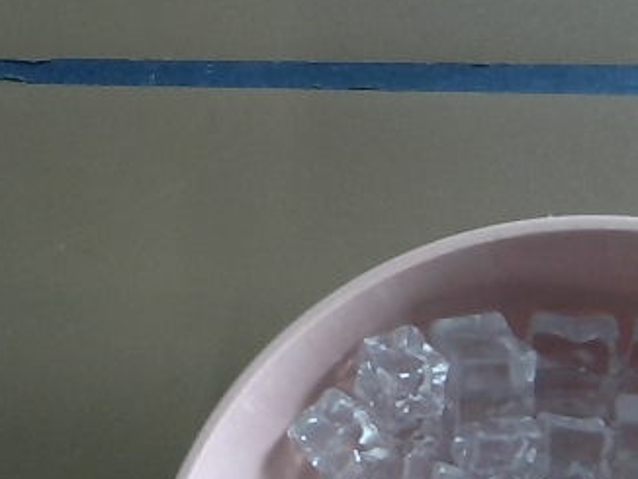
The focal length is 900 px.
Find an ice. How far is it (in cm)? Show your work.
Pixel: (576, 446)
Edges: (538, 452), (610, 457)
Size in pixels = √((610 − 538)² + (457 − 452)²) = 72 px
Physical size ≈ 1.8 cm
Depth = focal length × physical size / size in pixels = 900 × 1.8 / 72 = 22.5 cm
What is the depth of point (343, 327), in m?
0.225
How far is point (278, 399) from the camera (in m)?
0.231
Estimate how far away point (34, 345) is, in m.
0.325
